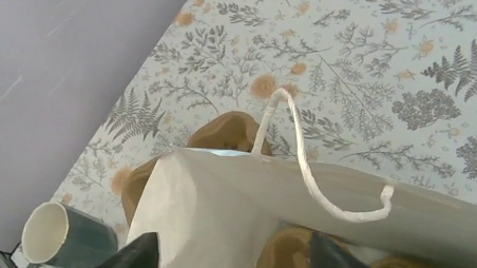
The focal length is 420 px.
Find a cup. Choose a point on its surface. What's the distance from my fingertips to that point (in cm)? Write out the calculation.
Where the fingertips would meet: at (232, 243), depth ≈ 14.9 cm
Cup: at (63, 237), depth ≈ 56.6 cm
Forward = object depth - fingertip depth = 56.6 - 14.9 = 41.7 cm
Right of the fingertips ≈ -23.6 cm
Down from the fingertips ≈ 4.6 cm
Straight-line distance = √(forward² + right² + down²) = √(41.7² + (-23.6)² + 4.6²) = 48.1 cm
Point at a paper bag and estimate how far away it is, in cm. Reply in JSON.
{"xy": [213, 204], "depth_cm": 33.9}
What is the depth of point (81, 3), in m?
0.638
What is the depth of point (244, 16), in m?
0.664
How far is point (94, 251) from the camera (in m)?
0.579
